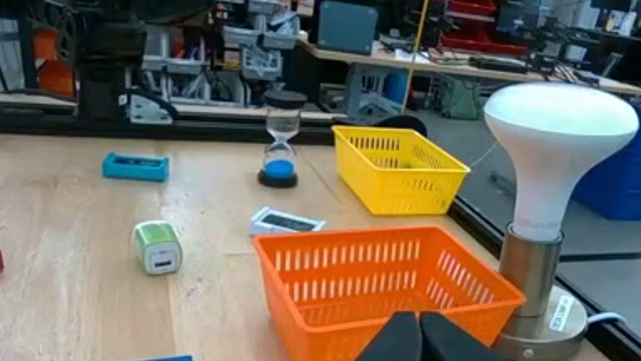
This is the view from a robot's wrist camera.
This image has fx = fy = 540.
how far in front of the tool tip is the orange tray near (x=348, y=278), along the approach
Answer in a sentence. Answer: For the fingertips to be even with the orange tray near (x=348, y=278), the arm must advance 27 cm.
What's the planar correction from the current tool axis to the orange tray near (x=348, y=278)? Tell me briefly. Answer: The gripper should go 2 cm left and 11 cm down.
